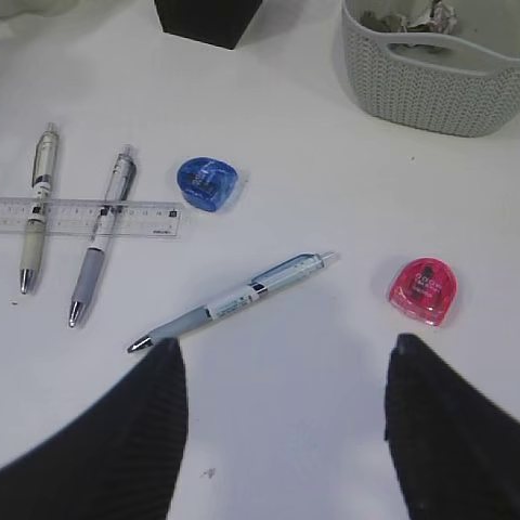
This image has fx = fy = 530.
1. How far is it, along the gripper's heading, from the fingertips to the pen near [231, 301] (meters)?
Approximately 0.201 m.
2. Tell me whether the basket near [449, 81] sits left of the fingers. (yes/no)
no
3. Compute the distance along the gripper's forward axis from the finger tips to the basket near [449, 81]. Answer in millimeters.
Around 263 mm to go.
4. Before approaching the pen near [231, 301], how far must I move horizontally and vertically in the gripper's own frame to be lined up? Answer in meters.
You'd move 0.030 m left and 0.107 m down.
